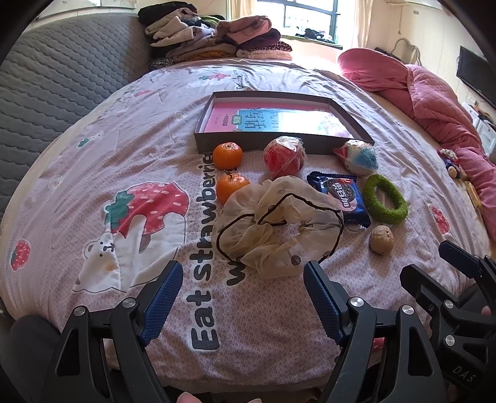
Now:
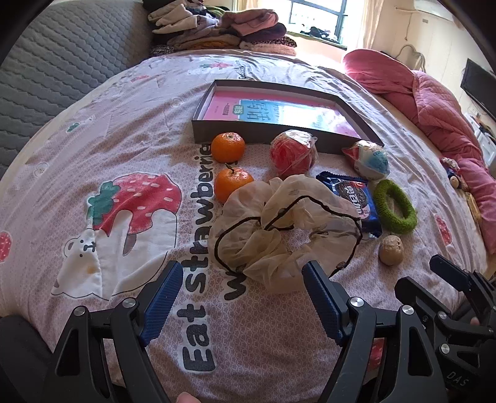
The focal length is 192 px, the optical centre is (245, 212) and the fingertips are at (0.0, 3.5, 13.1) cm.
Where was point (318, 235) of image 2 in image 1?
[305, 227]
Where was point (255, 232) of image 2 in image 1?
[250, 226]
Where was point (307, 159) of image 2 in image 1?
[296, 162]
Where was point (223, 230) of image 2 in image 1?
[224, 226]
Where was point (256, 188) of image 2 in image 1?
[252, 190]
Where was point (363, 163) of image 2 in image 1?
[351, 161]
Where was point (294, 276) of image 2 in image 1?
[287, 264]
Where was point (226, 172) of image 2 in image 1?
[225, 178]
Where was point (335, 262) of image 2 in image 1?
[321, 251]
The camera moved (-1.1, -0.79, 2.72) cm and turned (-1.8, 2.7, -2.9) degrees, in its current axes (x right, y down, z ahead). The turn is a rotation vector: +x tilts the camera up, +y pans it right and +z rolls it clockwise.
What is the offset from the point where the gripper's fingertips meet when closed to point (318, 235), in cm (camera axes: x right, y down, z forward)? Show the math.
Match in image 1: (305, 227)
Lens distortion: too large to triangulate
Depth ≈ 12.8 cm
Right of the camera ≈ 5.2 cm
Down from the camera ≈ 1.6 cm
Offset = (right, down, depth) - fingertips = (5.2, 1.6, 12.8) - (0.0, 3.5, 13.1) = (5.2, -1.9, -0.3) cm
Is that point where the fingertips would close? no
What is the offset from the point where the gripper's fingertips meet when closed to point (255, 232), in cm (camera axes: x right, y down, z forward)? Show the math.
Match in image 1: (250, 226)
Lens distortion: small
Corrected for the turn = (250, 226) rotated by (1.8, -2.7, 2.9) degrees = (240, 220)
Disparity in x = 240 - 255 = -15 px
Pixels from centre = 240 - 245 = -5 px
Depth = (focal length * move right - pixels from centre * move ahead) / disparity = (192 * (-1.1) - (-5) * 2.72) / (-15) = (-211.2 - (-13.6)) / (-15) = -197.6 / (-15) = 13.2 cm
Right of the camera = (x - centre x) * depth / focal length = (255 - 245) * 13.2 / 192 = 0.7 cm
Down from the camera = (y - centre y) * depth / focal length = (232 - 212) * 13.2 / 192 = 1.4 cm
Offset = (right, down, depth) - fingertips = (0.7, 1.4, 13.2) - (0.0, 3.5, 13.1) = (0.7, -2.1, 0.1) cm
Is that point where the fingertips would close? no
